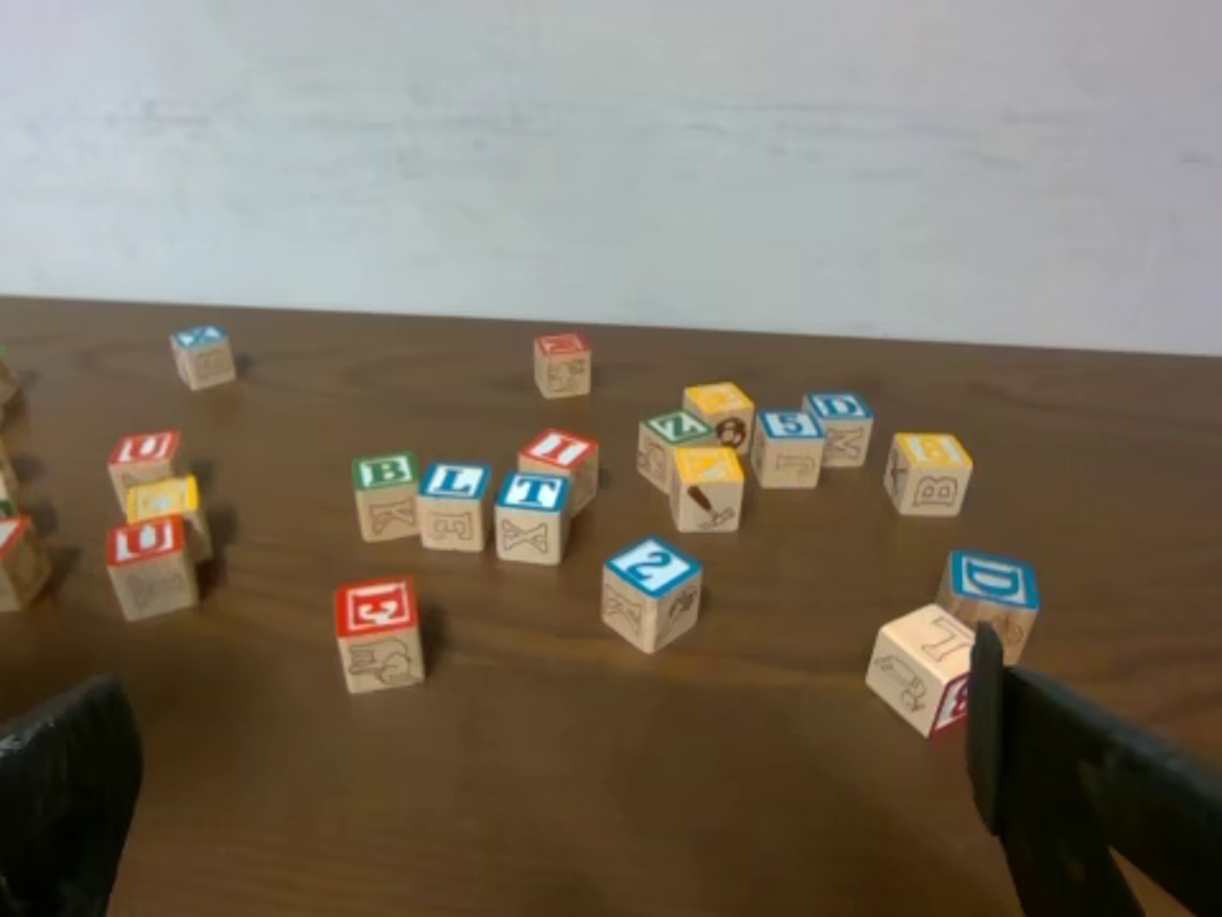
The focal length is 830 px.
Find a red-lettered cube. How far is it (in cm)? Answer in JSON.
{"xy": [151, 564], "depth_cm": 34.1}
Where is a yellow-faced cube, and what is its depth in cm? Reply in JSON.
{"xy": [925, 475], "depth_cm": 40.3}
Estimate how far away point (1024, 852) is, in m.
0.08
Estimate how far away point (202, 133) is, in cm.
59.7
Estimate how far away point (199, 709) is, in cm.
31.1
